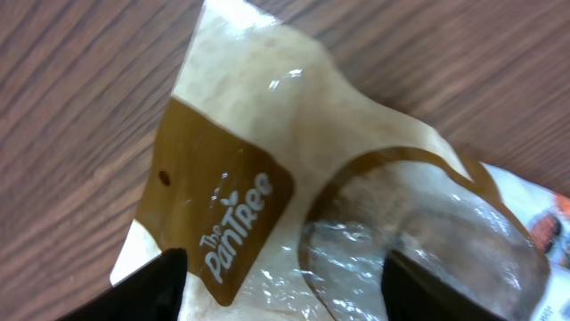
(1) From the surface at (x=202, y=175), how far is the surface at (x=209, y=207), in cm?
Solution: About 1.5 centimetres.
(2) Estimate the real-world distance between the surface at (x=286, y=156) and the surface at (x=452, y=259). Report lengths in cm.
Solution: About 9.5 centimetres.
(3) What's the distance to the surface at (x=286, y=156) from the camera position, in cm?
Solution: About 13.6 centimetres.
(4) How far from the camera would you say the surface at (x=209, y=207) is, in cm?
Solution: About 13.4 centimetres.
(5) How far off is the surface at (x=202, y=175) from whoever took this picture, in cm?
Solution: About 13.5 centimetres.
(6) Where along the depth axis is the surface at (x=372, y=298), counting from the camera, in cm?
Solution: About 13.5 centimetres.
(7) I want to know how far the surface at (x=452, y=259) is from the camera. Report lengths in cm.
Solution: About 13.9 centimetres.
(8) Estimate how far from the lens the surface at (x=555, y=300) is. Report lengths in cm.
Solution: About 13.2 centimetres.
